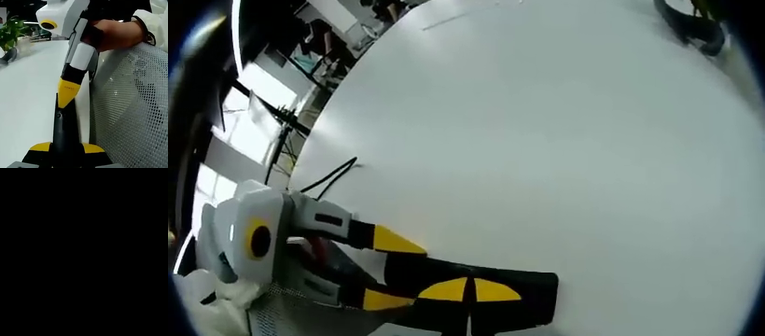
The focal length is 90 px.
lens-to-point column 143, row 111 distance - 9.5 centimetres
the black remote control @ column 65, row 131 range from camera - 10.4 centimetres
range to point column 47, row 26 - 11.8 centimetres
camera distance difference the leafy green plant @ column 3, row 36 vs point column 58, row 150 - 25.5 centimetres
